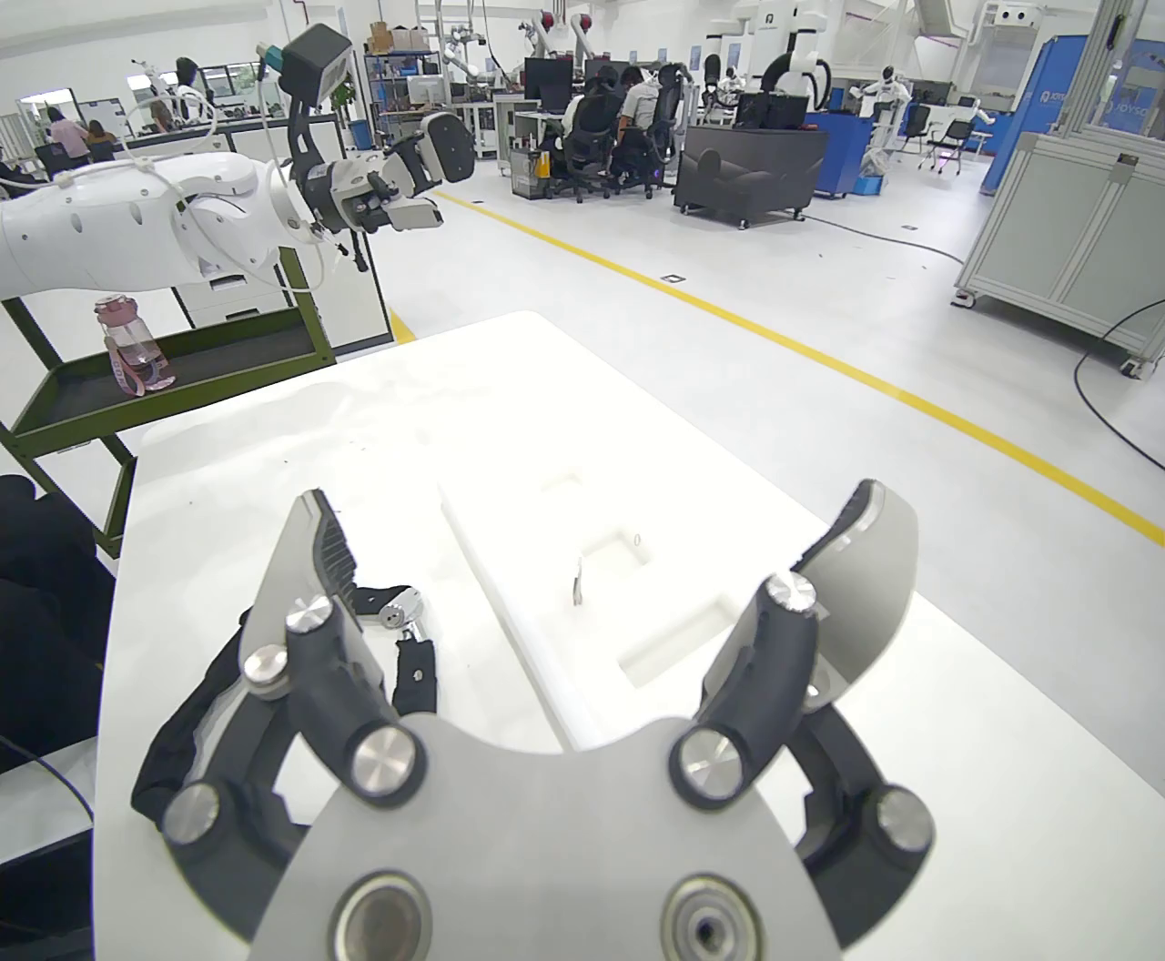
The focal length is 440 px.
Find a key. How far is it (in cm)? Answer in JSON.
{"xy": [576, 586], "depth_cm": 33.0}
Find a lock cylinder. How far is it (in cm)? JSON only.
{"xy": [400, 612], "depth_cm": 35.4}
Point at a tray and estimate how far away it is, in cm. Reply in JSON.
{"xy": [547, 656], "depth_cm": 29.2}
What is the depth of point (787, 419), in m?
1.564
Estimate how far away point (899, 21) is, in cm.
433.0
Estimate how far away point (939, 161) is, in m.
5.565
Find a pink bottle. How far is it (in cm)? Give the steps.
Position in the image: (130, 354)
Opposite edges: (110, 356), (151, 335)
Apparent span = √((151 - 110)² + (356 - 335)²) = 46 px
True span ≈ 8.4 cm
Distance = focal length × true span / apparent span = 440 × 8.4 / 46 = 80.3 cm
